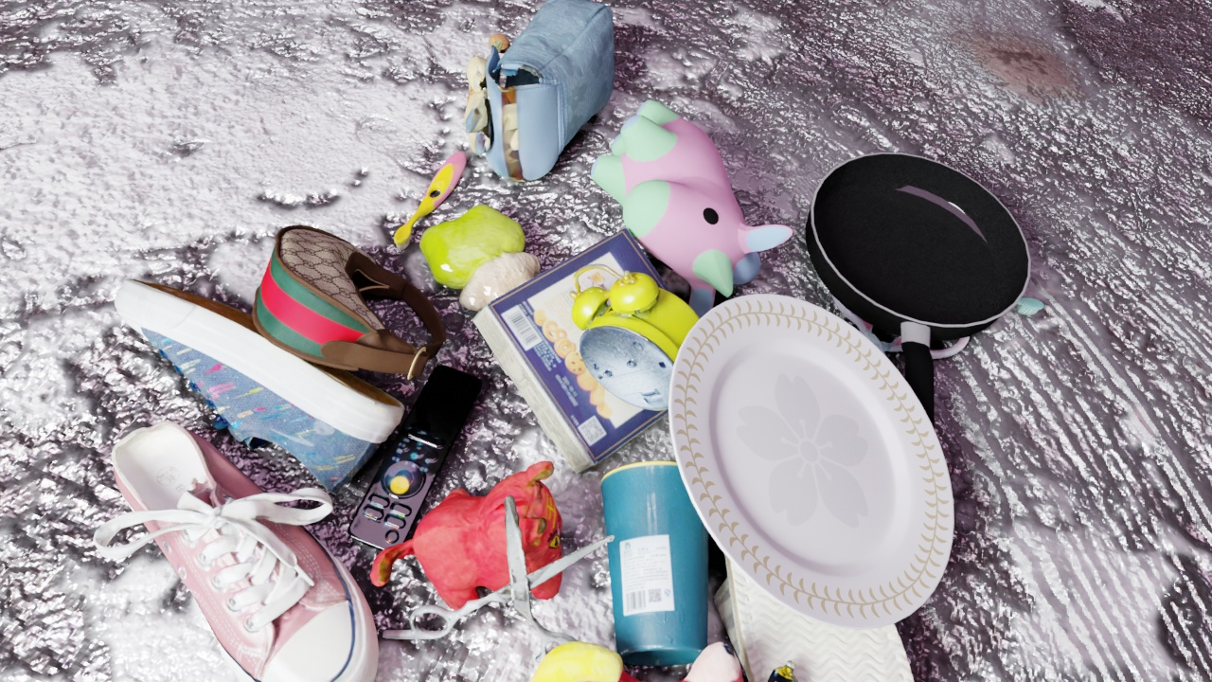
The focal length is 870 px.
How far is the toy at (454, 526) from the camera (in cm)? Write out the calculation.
Opposite edges: (375, 585), (555, 501)
True span across the view ≈ 13.1 cm
Span in the image = √((555 − 375)² + (585 − 501)²) = 199 px
Distance = focal length × true span / span in the image = 870 × 13.1 / 199 = 57.3 cm
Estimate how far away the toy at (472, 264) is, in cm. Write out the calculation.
Opposite edges: (435, 278), (523, 232)
True span across the view ≈ 8.4 cm
Span in the image = √((523 − 435)² + (278 − 232)²) = 99 px
Distance = focal length × true span / span in the image = 870 × 8.4 / 99 = 73.8 cm
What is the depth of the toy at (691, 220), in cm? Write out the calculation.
Opposite edges: (620, 128), (755, 276)
True span across the view ≈ 18.0 cm
Span in the image = √((755 − 620)² + (276 − 128)²) = 200 px
Distance = focal length × true span / span in the image = 870 × 18.0 / 200 = 78.3 cm
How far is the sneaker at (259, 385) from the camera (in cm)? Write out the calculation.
Opposite edges: (115, 301), (378, 447)
True span across the view ≈ 21.8 cm
Span in the image = √((378 − 115)² + (447 − 301)²) = 301 px
Distance = focal length × true span / span in the image = 870 × 21.8 / 301 = 63.0 cm
